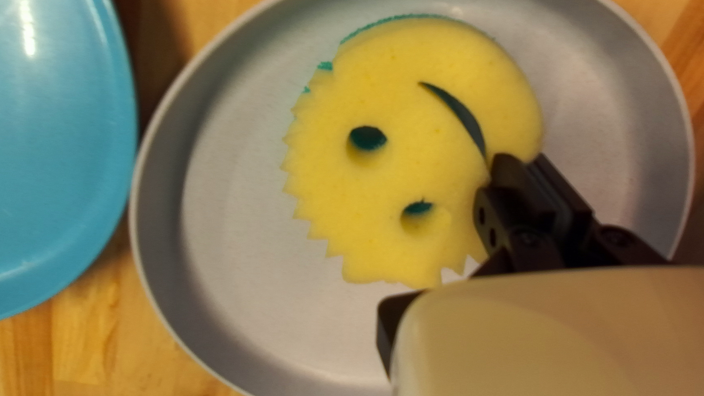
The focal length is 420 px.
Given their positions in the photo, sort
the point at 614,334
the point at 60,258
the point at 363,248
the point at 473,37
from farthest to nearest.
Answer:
the point at 60,258, the point at 363,248, the point at 473,37, the point at 614,334

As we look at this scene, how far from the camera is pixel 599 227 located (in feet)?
0.380

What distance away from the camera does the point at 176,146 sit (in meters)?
0.177

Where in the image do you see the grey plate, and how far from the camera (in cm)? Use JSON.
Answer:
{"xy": [233, 257], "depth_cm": 21.6}

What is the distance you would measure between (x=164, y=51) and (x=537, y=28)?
15.1 cm

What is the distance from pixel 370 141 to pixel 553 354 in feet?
0.340

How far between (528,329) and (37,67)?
197 mm

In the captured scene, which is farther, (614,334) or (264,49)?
(264,49)

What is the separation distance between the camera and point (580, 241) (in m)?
0.116

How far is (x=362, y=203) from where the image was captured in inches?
6.15

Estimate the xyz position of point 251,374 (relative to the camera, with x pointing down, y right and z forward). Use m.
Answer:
(0.100, -0.057, 0.239)

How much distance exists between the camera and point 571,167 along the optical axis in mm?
204

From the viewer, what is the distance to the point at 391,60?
0.447 ft

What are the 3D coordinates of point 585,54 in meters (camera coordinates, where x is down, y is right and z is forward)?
(-0.060, 0.097, 0.175)

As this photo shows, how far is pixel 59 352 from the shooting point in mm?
245

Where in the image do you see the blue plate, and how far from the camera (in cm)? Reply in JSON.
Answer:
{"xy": [42, 139], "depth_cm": 18.1}

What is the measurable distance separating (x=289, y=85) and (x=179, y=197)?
7.4 centimetres

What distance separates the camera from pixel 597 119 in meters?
0.192

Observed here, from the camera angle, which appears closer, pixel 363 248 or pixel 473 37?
pixel 473 37
